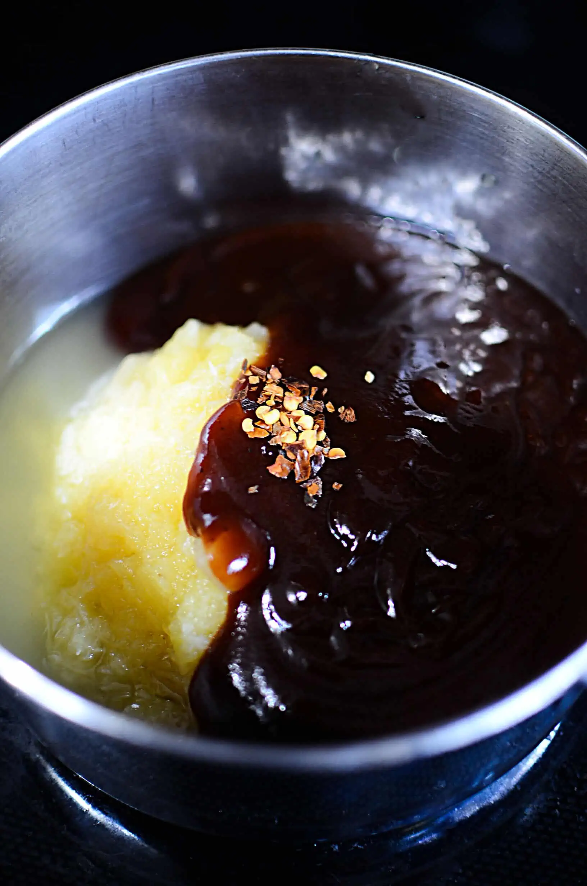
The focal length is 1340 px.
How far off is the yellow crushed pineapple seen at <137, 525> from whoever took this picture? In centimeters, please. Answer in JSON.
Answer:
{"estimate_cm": 28.7}
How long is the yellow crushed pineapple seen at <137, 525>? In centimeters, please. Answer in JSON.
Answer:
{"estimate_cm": 8.5}
